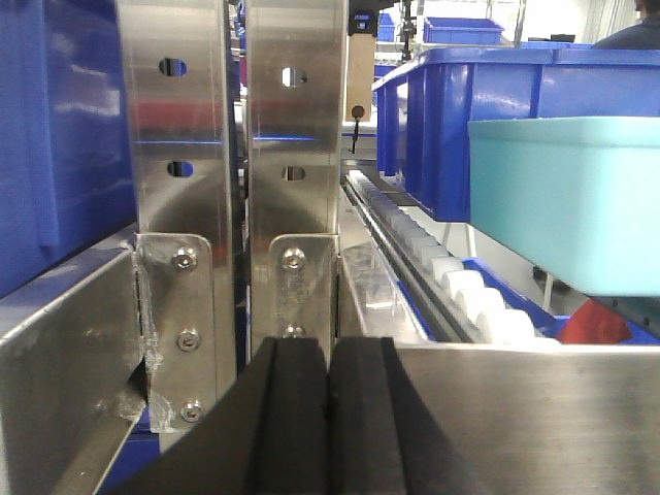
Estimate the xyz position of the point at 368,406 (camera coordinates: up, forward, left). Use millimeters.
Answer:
(-30, 84, -8)

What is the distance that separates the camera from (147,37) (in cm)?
21.8

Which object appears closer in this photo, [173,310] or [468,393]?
[468,393]

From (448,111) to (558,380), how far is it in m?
0.39

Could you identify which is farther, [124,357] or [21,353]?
[124,357]

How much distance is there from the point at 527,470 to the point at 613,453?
0.03 metres

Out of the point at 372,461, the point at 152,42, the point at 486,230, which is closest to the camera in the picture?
the point at 372,461

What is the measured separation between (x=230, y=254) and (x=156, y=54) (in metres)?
0.10

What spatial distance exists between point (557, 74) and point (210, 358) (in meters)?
0.41

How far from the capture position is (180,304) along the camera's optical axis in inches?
10.26

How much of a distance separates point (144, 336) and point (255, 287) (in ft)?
0.26

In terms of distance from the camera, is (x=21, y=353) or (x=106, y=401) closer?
(x=21, y=353)

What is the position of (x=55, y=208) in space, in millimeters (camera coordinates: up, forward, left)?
(9, 274, 140)

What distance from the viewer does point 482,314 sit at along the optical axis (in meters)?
0.30

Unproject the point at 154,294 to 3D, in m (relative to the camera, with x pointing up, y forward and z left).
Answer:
(-0.036, 0.268, 0.086)

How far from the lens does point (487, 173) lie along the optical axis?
0.48 metres

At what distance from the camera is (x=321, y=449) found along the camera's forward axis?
7.9 centimetres

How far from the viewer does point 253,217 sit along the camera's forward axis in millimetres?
257

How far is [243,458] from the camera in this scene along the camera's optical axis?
7.2 centimetres

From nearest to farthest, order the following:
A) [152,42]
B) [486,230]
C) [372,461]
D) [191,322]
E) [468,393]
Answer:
[372,461], [468,393], [152,42], [191,322], [486,230]

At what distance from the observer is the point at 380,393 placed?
8.8cm

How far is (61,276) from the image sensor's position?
0.810 feet

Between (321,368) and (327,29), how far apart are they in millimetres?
205
